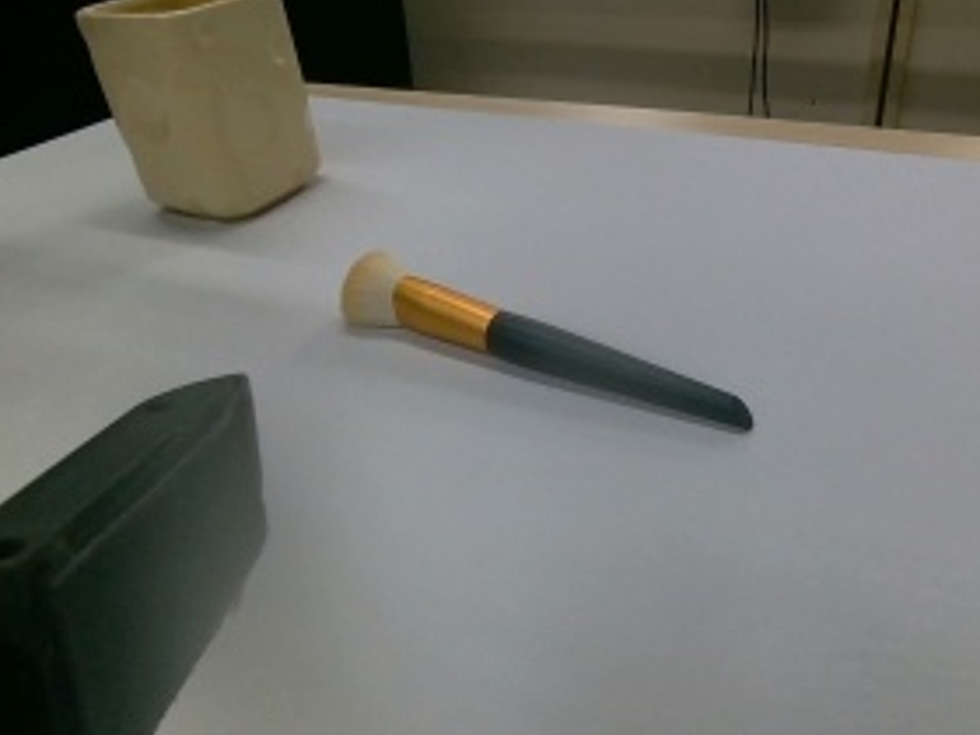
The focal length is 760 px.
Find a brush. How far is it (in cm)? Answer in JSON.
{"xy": [393, 299], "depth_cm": 29.9}
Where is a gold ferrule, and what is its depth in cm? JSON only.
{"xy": [449, 316], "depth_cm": 28.8}
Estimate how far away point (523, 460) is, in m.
0.241
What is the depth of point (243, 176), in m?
0.404
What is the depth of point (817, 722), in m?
0.163
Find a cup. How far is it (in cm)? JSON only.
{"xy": [190, 47], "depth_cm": 36.2}
